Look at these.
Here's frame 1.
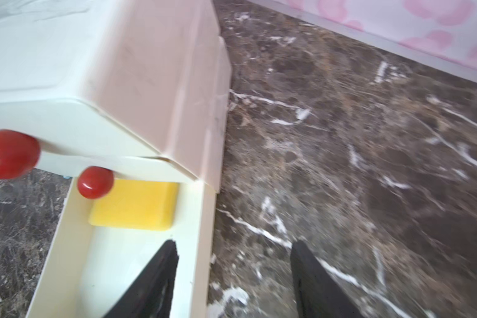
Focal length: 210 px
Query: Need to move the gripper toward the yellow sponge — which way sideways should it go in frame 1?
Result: left
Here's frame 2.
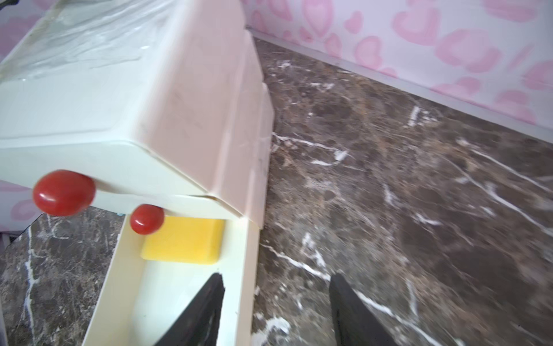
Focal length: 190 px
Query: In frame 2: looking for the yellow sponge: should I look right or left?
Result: left
